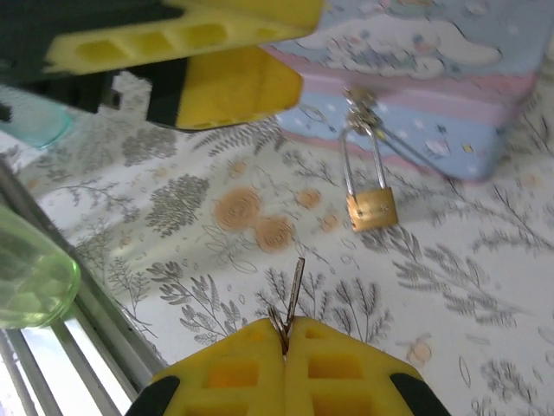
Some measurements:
Query: Please compare point (x=284, y=378) and point (x=250, y=107) and say which is nearer to the camera.
Result: point (x=284, y=378)
Query: Please compare point (x=152, y=79) and point (x=133, y=366) and say which is nearer to the camera.
Result: point (x=152, y=79)
Query: How much is the distance from point (x=420, y=160) to point (x=133, y=366)? (in inches) No need to be exact.
Result: 9 inches
Query: Please report the distance between the lens and point (x=537, y=125). (in inches) No need to be exact.
Result: 9 inches
Query: camera to point (x=52, y=326) distance pls
(in inches) No need to be exact.
Result: 10 inches
Query: Compute the depth of point (x=420, y=160) in camera coordinates. (in inches) No need to be exact.
Result: 9 inches
Query: Please compute the straight-line distance between point (x=250, y=107) and point (x=537, y=125). (in inches) No need to be exact.
Result: 8 inches
